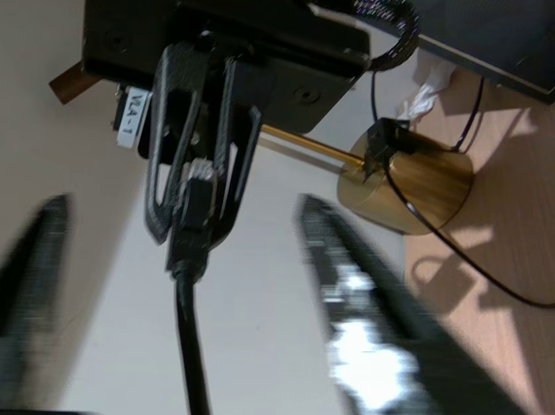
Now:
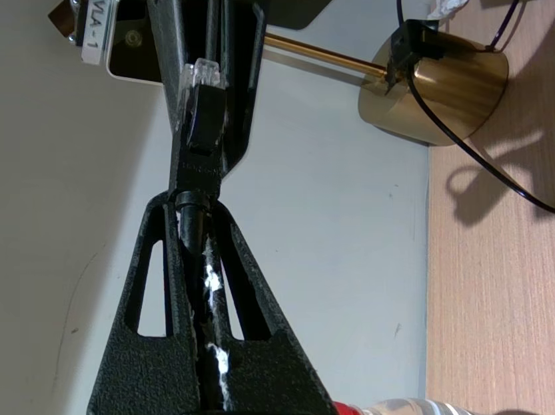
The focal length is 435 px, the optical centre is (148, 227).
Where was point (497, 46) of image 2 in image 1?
[461, 148]
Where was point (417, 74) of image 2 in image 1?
[392, 167]
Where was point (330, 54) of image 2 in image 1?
[311, 142]
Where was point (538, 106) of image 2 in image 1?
[503, 203]
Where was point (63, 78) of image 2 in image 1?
[57, 143]
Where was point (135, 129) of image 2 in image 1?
[123, 197]
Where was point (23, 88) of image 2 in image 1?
[16, 149]
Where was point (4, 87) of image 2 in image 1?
out of view
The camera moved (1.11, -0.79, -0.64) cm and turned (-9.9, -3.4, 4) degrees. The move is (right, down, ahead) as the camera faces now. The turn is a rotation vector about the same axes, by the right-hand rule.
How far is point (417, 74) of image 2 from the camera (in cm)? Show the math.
Match in image 1: (392, 167)
Lens distortion: small
Corrected for the turn = (392, 167) rotated by (9.9, 3.4, -4) degrees = (431, 64)
Parallax in x = 431 - 417 = 14 px
Pixels from centre = 431 - 148 = 283 px
Depth = (focal length * move right - pixels from centre * move ahead) / parallax = (435 * 1.11 - 283 * (-0.64)) / 14 = (482.85 - (-181.12)) / 14 = 663.97 / 14 = 47.4 cm
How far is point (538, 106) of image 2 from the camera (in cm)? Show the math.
Match in image 1: (503, 203)
Lens distortion: too large to triangulate
Estimated depth ~ 43.2 cm
